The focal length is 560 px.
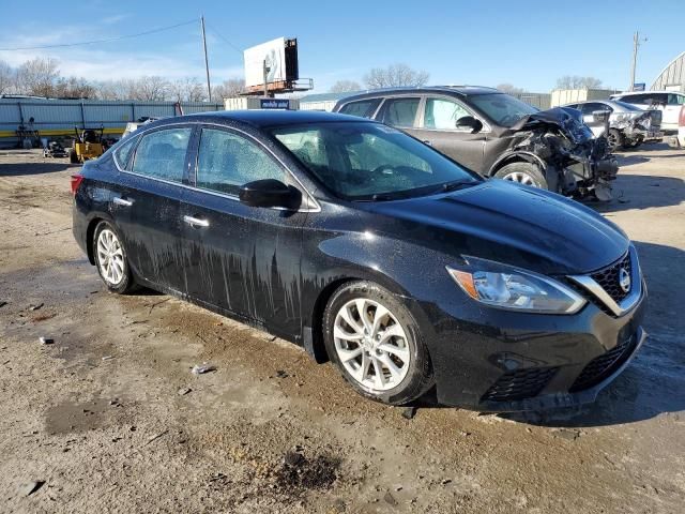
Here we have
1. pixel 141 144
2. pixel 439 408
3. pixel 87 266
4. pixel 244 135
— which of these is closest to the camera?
pixel 439 408

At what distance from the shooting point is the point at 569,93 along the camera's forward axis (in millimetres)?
40594

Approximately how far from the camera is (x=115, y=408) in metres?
3.27

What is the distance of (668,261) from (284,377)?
4302mm

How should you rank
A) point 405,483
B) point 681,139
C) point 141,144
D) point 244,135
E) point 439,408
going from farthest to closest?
point 681,139 > point 141,144 > point 244,135 > point 439,408 > point 405,483

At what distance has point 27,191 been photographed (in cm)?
1314

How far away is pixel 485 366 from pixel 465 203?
109 cm

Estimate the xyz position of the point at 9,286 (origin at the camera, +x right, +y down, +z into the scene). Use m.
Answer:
(-3.28, 0.29, 5.56)

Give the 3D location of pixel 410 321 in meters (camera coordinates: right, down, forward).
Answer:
(0.35, 0.33, 2.89)

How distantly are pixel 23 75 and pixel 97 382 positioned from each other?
81.3 metres

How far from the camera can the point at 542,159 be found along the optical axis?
764 centimetres

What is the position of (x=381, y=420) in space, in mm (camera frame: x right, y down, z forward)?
(212, 886, 3066)

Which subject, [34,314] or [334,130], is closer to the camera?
[334,130]

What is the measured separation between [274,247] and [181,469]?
53.8 inches

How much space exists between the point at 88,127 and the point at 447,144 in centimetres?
3401

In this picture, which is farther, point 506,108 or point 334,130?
point 506,108

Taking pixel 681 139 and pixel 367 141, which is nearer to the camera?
pixel 367 141

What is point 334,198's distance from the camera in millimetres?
3338

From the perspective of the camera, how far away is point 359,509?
7.87ft

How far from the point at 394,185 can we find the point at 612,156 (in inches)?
250

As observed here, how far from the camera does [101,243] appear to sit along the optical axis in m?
5.12

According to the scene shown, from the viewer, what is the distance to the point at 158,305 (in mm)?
4941

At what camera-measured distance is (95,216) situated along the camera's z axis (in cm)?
505
